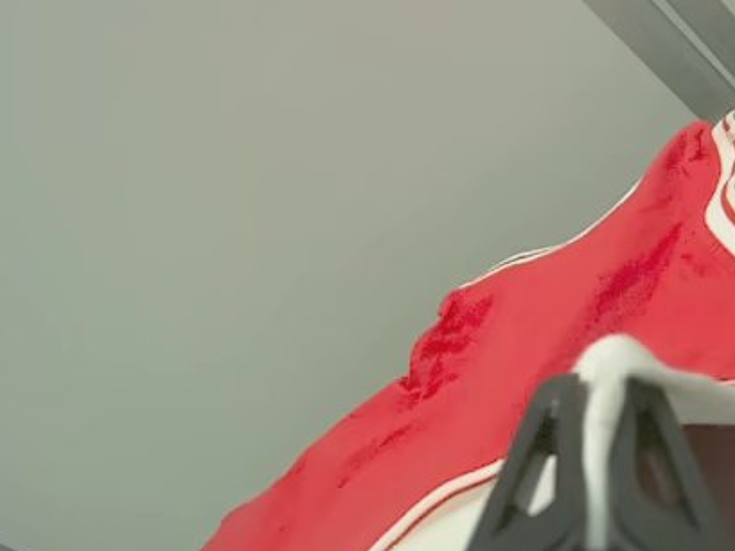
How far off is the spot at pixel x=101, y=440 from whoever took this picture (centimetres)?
103.5 centimetres
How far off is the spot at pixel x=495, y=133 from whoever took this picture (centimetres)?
74.1 centimetres
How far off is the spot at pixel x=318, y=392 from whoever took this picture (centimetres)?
93.8 centimetres
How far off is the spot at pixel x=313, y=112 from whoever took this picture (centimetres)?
76.7 centimetres
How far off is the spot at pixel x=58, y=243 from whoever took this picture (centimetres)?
89.8 centimetres
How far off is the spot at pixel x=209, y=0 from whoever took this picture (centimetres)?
73.6 centimetres
